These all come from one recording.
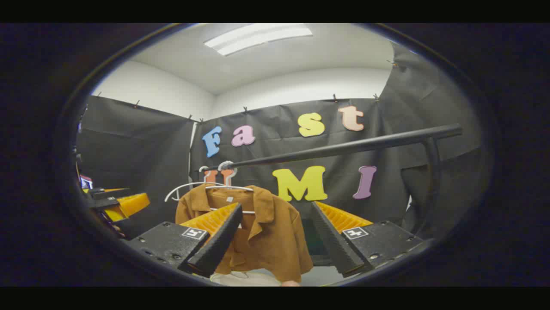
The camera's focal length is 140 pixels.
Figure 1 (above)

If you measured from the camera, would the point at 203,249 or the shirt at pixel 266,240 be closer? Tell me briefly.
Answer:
Closer: the point at 203,249
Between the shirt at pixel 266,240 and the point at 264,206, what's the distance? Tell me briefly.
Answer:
About 134 mm, straight-line.
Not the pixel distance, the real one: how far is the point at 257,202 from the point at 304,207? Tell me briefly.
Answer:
Just about 722 mm.
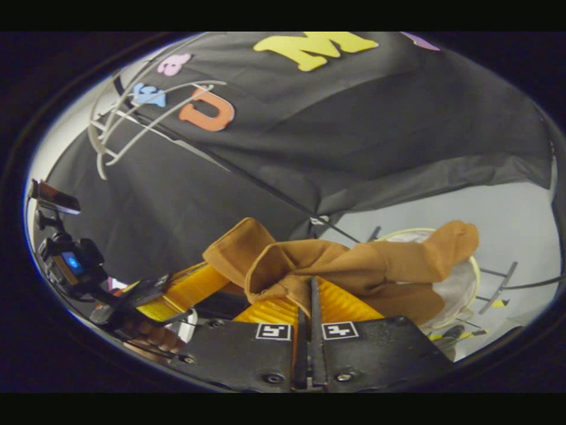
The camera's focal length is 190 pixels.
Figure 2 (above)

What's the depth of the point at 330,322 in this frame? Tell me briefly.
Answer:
82 mm or so.
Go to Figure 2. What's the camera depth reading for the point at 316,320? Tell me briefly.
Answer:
About 82 mm.
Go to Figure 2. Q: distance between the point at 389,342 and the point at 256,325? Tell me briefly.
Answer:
Close to 59 mm.
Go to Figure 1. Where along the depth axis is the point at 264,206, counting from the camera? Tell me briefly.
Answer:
Roughly 395 mm.
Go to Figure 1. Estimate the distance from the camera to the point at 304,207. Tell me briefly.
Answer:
Looks like 1017 mm.
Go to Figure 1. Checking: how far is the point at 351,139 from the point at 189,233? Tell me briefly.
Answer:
About 1182 mm apart.
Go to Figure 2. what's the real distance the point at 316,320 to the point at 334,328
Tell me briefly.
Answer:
Approximately 15 mm.
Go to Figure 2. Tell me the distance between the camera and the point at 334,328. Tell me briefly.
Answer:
It's 69 mm away.
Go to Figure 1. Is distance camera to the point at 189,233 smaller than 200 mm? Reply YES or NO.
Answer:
YES.
